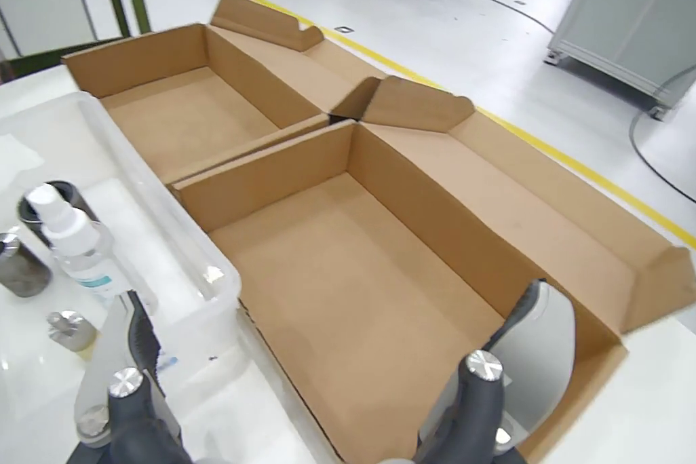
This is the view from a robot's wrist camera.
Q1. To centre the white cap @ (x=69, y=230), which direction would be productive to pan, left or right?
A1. left

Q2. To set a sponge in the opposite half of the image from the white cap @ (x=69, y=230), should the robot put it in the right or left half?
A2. right

